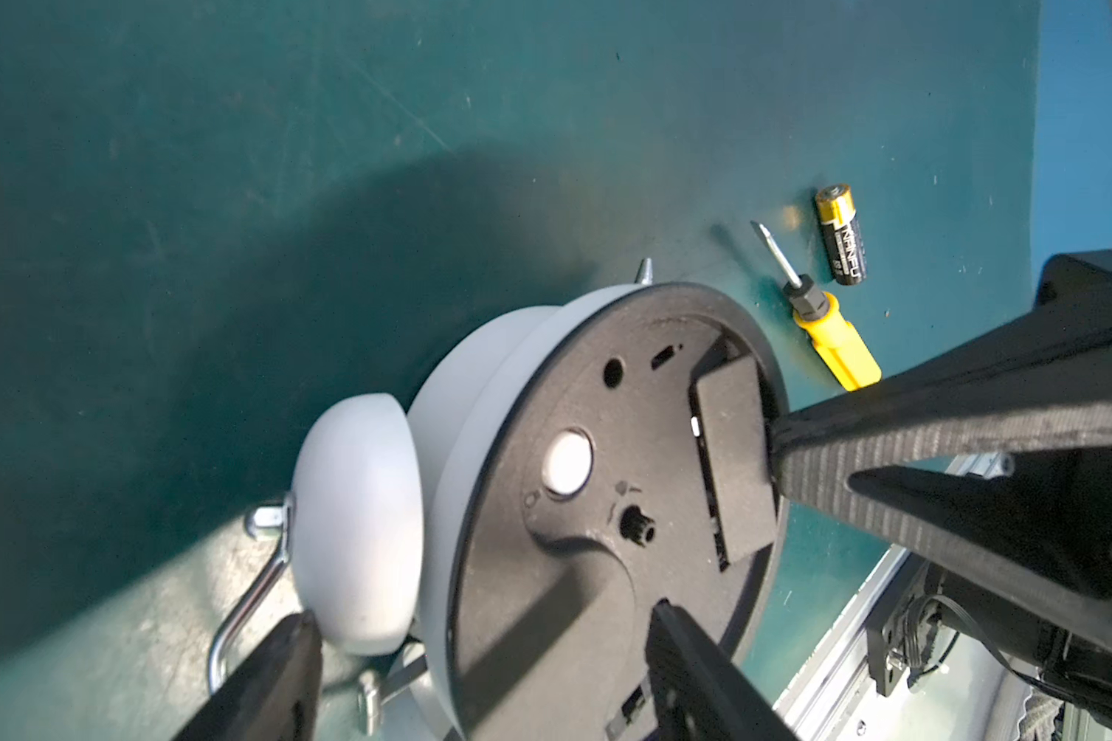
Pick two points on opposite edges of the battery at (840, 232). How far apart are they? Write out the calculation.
Real size ~ 5.1 cm
Edge pixels: (829, 186), (854, 284)
Apparent size = sqrt((854 - 829)**2 + (284 - 186)**2) = 101 px
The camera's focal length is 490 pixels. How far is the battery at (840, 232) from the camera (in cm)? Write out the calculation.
Depth = focal length * real size / apparent size = 490 * 5.1 / 101 = 24.7 cm
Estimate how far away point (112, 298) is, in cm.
9.8
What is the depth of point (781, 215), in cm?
22.3
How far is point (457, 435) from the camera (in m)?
0.106
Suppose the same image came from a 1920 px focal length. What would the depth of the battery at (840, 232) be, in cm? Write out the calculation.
Depth = focal length * real size / apparent size = 1920 * 5.1 / 101 = 97.0 cm
